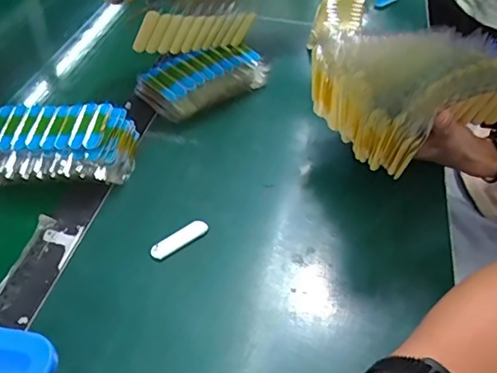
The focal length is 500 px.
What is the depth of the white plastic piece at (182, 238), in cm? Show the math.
Edge pixels: (150, 256), (206, 223)
Actual size ≈ 6.2 cm
Size in the image = √((206 − 150)² + (256 − 223)²) = 65 px
Depth = focal length × actual size / size in the image = 500 × 6.2 / 65 = 47.7 cm
